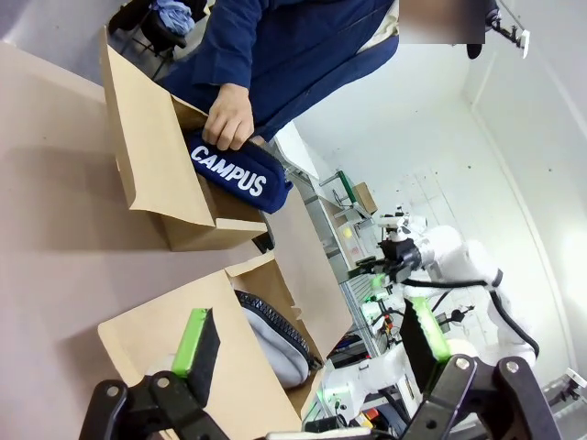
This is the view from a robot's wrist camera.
Which is farther from the spot the photo was taken from, the surface at 518,145 or the surface at 390,302?
1) the surface at 390,302 2) the surface at 518,145
2)
What's the camera depth reading for the surface at 187,31?
1) 3.43 m 2) 1.89 m
2)
Camera-wise, the surface at 512,90 or the surface at 478,163, which is closer?
1) the surface at 478,163 2) the surface at 512,90
2)
Estimate depth: the surface at 508,141.
1) 1.49 m 2) 5.41 m 3) 2.84 m 4) 0.78 m
3)
What's the z-distance of the surface at 318,125 from the camera?
1) 10.32 m 2) 3.01 m 3) 5.57 m 4) 1.62 m
2)
dist the surface at 390,302 to the surface at 512,90?
1) 2.29 m 2) 3.86 m 3) 6.49 m
1)
